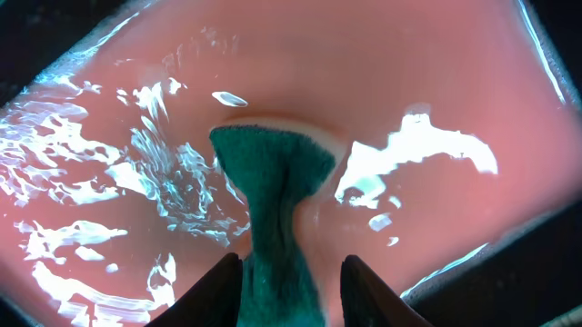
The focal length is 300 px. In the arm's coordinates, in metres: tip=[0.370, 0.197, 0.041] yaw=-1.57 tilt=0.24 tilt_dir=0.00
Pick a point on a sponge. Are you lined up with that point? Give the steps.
Sponge: at (279, 155)
Spot straight below the gripper: (289, 234)
Offset right in the image ~ -0.004 m
Offset up in the image ~ 0.033 m
Image right, in the arm's axes = (cos(yaw), sin(yaw)) = (cos(-1.57), sin(-1.57)) = (0.001, -1.000)
Image up, in the arm's axes = (-sin(yaw), cos(yaw)) = (1.000, 0.001)
Move = offset right * image right + offset up * image up = -0.004 * (0.001, -1.000) + 0.033 * (1.000, 0.001) = (0.033, 0.004) m
Target = tip + move = (0.370, 0.197) + (0.033, 0.004) = (0.403, 0.201) m
Length of the move = sqrt(0.033**2 + 0.004**2) = 0.033 m
Lined up (within 0.02 m)? 0.033 >= 0.02, so no
